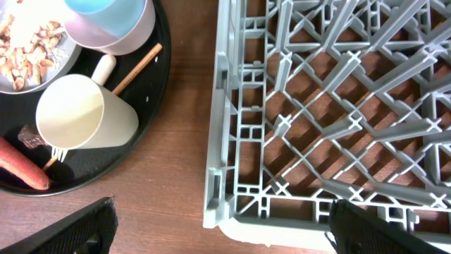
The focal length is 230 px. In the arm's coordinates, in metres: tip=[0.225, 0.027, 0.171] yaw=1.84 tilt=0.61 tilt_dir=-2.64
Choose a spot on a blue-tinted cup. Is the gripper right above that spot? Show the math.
Blue-tinted cup: at (113, 14)
Where the gripper would land: (247, 181)
Offset right in the picture ≈ -0.138 m
Offset up in the picture ≈ 0.176 m
Picture right, in the arm's axes = (cos(yaw), sin(yaw)) = (cos(1.84), sin(1.84)) = (-0.266, 0.964)
Picture up, in the arm's axes = (-sin(yaw), cos(yaw)) = (-0.964, -0.266)
Move = offset right * picture right + offset up * picture up = -0.138 * (-0.266, 0.964) + 0.176 * (-0.964, -0.266) = (-0.133, -0.180) m
Goal = tip + move = (0.225, 0.027) + (-0.133, -0.180) = (0.092, -0.153) m
Length of the move = sqrt((-0.133)^2 + (-0.180)^2) = 0.224 m
Lined up (within 0.02 m)? 0.224 >= 0.02, so no
